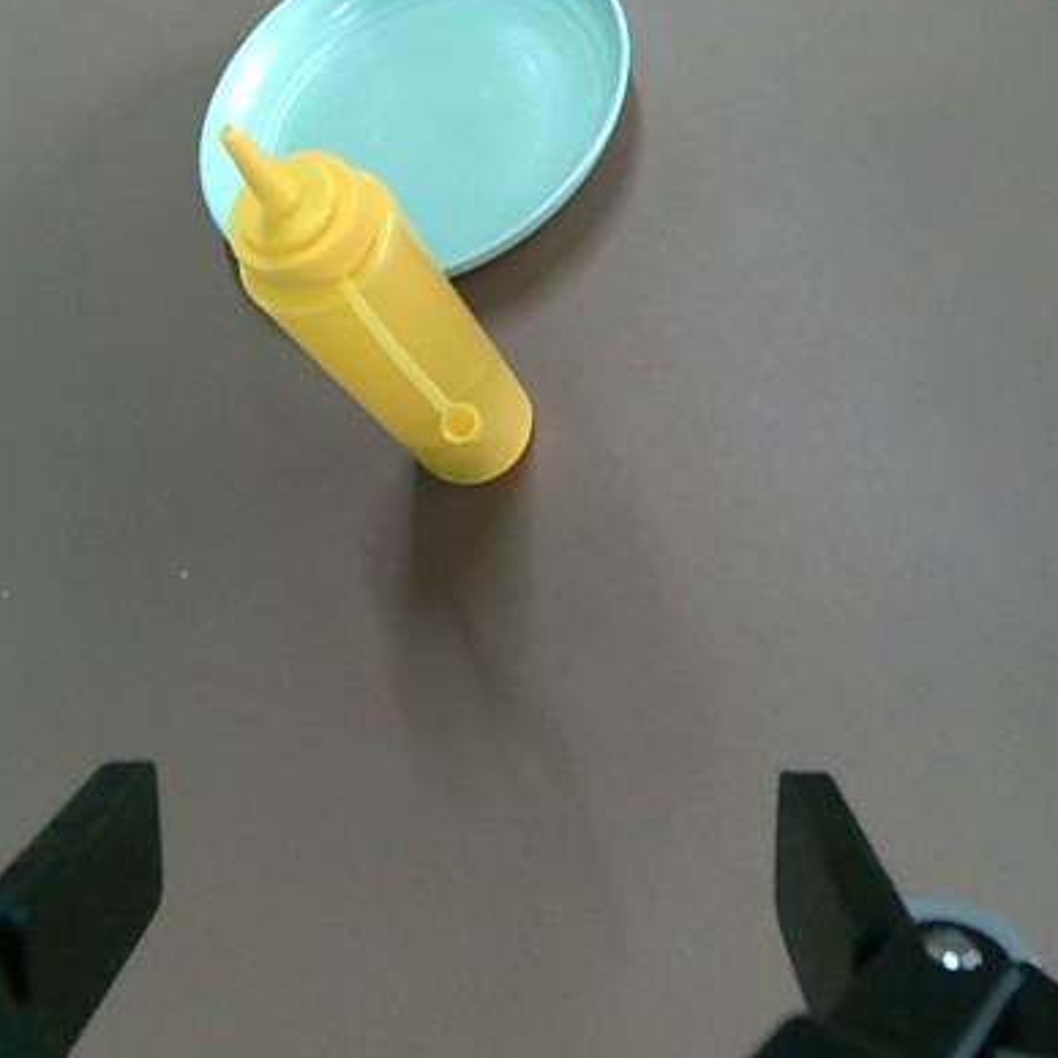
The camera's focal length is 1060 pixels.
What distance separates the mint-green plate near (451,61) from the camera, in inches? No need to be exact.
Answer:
About 19 inches.
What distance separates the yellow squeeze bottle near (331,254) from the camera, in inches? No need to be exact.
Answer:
About 11 inches.
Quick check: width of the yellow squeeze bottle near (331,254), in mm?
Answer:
About 44 millimeters.
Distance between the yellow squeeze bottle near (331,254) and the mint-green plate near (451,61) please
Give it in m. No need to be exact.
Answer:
About 0.25 meters.
